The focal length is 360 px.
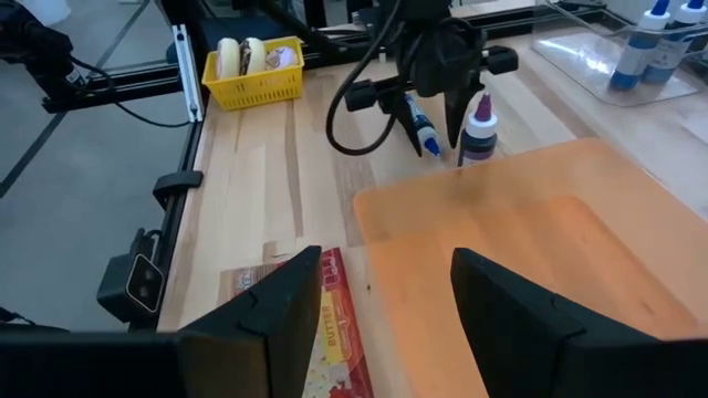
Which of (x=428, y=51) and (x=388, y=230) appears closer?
(x=428, y=51)

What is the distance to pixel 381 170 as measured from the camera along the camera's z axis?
445 millimetres

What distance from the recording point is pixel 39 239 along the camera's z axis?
1.627 metres

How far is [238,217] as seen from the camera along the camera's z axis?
0.412 meters

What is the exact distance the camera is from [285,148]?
494 millimetres

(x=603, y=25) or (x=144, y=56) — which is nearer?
(x=603, y=25)

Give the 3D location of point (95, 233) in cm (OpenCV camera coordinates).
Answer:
(-117.7, 14.7, 161.7)

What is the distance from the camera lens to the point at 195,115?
56.4 cm

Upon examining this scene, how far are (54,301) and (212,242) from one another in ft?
4.792

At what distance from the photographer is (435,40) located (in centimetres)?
31.3

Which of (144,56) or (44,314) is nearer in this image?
(44,314)

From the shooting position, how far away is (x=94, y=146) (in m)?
2.111

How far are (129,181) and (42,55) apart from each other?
1.446 m

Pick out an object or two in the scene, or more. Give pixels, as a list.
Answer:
- bin [520,265]

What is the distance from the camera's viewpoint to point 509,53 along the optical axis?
0.357 meters

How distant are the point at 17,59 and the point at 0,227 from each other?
165.8 cm

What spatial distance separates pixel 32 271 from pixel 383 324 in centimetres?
183.2

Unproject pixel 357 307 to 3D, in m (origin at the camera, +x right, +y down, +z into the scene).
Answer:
(0.004, 0.096, 0.322)
